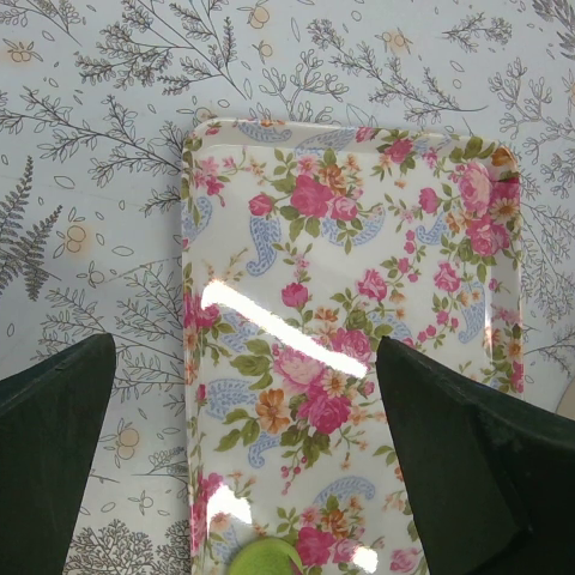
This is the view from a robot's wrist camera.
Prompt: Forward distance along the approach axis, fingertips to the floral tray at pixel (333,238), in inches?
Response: 4.6 in

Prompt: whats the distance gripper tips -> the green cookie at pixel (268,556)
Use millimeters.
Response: 168 mm

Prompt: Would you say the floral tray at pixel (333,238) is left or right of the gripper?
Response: right

